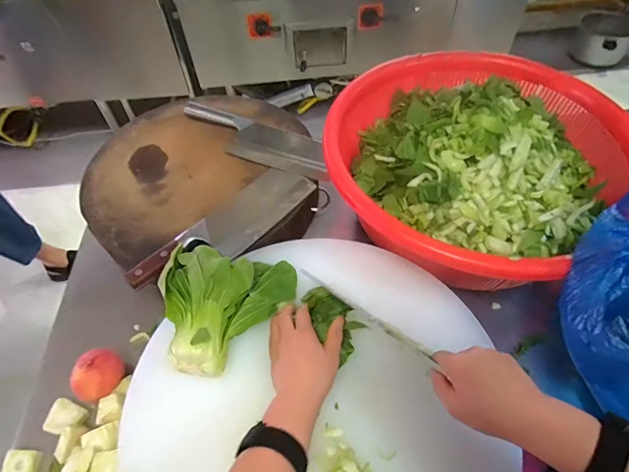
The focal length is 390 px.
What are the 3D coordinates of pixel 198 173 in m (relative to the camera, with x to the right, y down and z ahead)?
(-0.205, -0.110, 0.695)

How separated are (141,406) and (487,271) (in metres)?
0.446

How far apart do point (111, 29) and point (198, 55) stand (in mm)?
432

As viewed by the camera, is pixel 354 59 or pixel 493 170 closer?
pixel 493 170

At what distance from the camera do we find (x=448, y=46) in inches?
69.78

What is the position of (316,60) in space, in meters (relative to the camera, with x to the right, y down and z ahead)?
(0.010, -0.757, 1.693)

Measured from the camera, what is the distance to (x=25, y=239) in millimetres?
1410

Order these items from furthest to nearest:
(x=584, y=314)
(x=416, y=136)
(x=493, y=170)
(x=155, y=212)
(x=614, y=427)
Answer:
(x=155, y=212)
(x=416, y=136)
(x=493, y=170)
(x=584, y=314)
(x=614, y=427)

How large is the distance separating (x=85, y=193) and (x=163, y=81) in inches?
69.16

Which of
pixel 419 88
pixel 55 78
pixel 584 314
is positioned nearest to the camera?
pixel 584 314

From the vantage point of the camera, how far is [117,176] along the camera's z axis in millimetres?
694

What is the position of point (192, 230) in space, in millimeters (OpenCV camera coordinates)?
(-185, -8, 598)

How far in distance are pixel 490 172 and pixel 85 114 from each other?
2042mm

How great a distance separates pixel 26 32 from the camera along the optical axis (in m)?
1.739

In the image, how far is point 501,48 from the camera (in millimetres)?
1715

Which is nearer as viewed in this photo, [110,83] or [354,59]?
[354,59]

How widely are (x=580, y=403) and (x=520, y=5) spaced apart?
161.5cm

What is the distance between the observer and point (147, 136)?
753mm

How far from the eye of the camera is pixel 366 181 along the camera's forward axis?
1.992ft

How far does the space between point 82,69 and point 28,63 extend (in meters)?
0.217

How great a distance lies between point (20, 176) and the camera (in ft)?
6.652

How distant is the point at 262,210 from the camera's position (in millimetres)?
638

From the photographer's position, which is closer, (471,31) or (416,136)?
(416,136)
